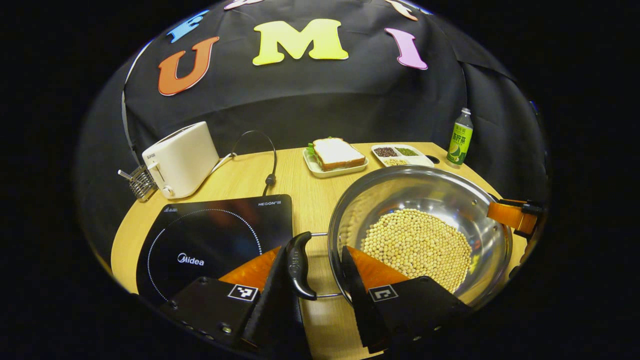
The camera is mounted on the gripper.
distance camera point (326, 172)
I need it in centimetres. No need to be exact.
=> Around 33 cm.
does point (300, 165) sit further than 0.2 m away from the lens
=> Yes
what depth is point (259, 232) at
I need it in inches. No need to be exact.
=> Estimated at 7 in.
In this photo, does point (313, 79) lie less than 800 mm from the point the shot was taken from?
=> Yes
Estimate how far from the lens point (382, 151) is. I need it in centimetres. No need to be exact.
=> Looks like 40 cm.
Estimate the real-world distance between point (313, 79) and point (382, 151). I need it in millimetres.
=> Straight line: 377 mm.
